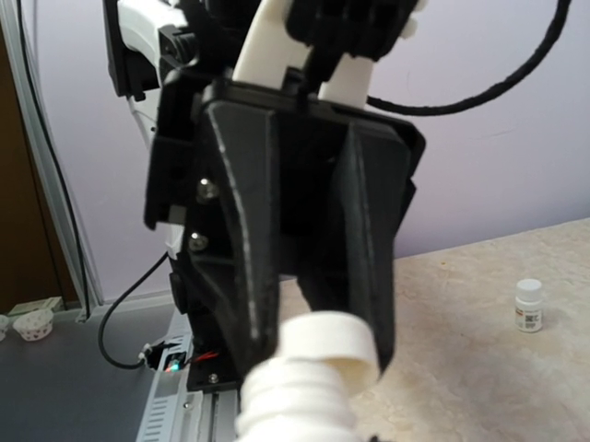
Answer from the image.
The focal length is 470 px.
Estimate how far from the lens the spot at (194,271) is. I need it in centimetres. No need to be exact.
Roughly 16 centimetres.
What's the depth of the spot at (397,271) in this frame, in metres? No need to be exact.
Roughly 0.75 metres.
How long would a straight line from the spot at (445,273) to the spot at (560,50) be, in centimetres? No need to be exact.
Roughly 47 centimetres.
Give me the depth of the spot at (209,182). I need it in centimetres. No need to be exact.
Roughly 15 centimetres.
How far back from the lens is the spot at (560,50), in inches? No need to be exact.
Roughly 30 inches.
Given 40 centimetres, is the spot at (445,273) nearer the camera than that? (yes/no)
No.
